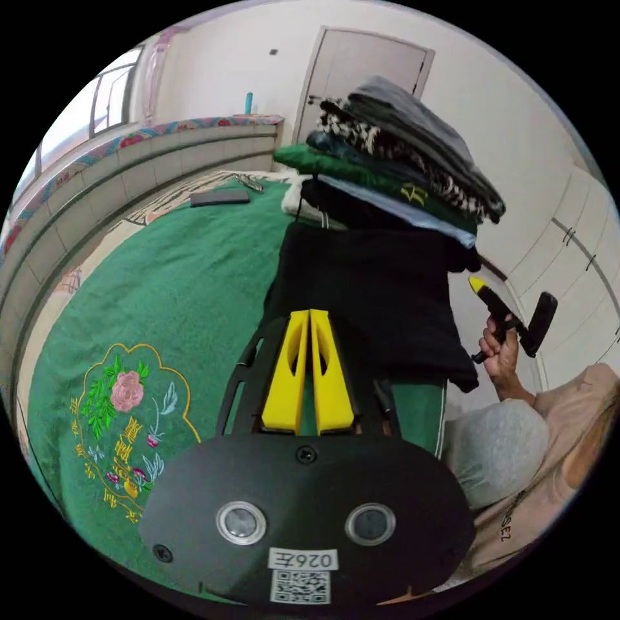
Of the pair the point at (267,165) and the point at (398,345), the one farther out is the point at (267,165).
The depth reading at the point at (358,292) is 10.0 inches.
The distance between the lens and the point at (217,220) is 15.1 inches.
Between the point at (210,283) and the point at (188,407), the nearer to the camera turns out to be the point at (188,407).
